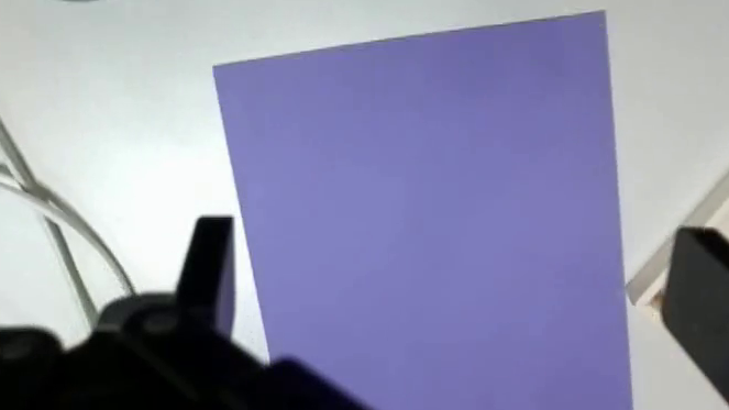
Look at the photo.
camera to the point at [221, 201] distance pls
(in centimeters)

56.9 centimeters

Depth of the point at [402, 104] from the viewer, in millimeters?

543 millimeters

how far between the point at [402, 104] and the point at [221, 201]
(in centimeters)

14.5 centimeters

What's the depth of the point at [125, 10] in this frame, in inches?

20.4 inches

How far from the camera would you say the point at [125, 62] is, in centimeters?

53.2 centimeters

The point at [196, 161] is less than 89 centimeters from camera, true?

yep

